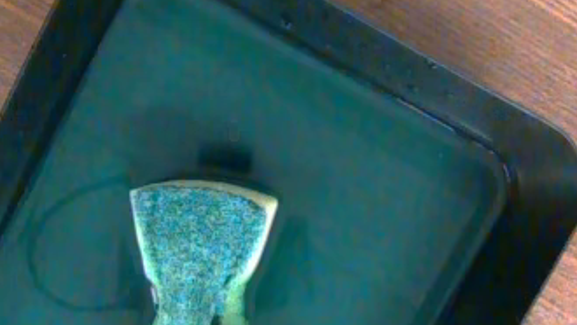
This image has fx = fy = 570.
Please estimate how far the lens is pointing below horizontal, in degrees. 82°
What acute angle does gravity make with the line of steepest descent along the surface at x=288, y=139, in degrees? 89°
